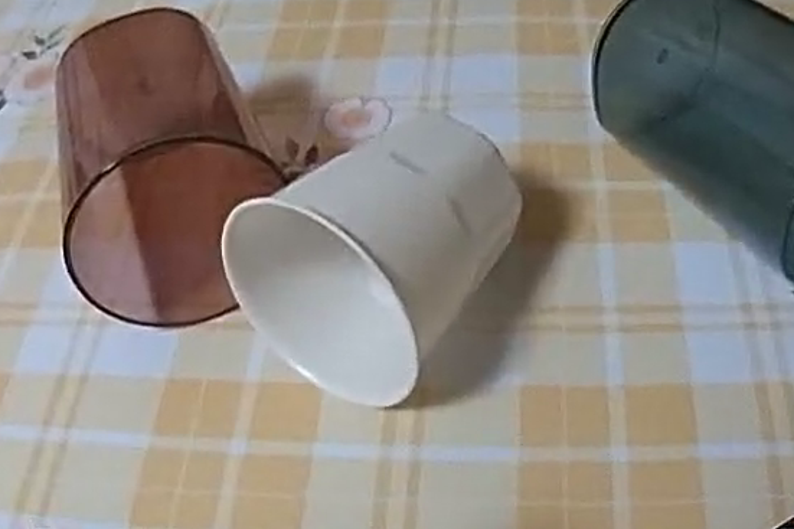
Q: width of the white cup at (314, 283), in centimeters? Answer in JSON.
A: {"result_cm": 5.4}
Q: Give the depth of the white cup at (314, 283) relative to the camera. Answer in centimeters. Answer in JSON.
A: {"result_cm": 25.3}
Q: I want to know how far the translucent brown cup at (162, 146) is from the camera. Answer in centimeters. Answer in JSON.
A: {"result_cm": 22.7}
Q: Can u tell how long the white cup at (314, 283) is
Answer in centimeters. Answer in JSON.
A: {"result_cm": 8.3}
